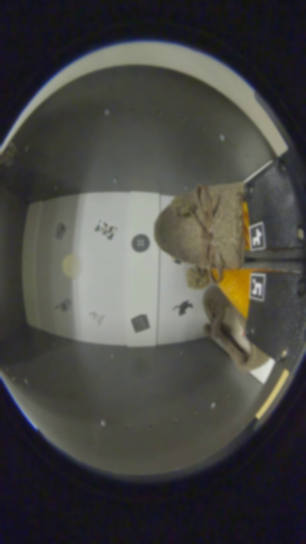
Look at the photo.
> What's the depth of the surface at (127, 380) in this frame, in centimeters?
19.1 cm.
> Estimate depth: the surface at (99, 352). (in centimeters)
25.7 cm.
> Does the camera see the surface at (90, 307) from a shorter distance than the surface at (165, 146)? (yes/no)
No.
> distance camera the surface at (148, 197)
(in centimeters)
29.3 cm.
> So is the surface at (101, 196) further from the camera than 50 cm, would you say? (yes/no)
No.
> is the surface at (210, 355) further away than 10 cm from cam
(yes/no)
Yes.
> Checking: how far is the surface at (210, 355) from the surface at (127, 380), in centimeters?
19.1 cm.
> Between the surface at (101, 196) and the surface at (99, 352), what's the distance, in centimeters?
33.8 cm.
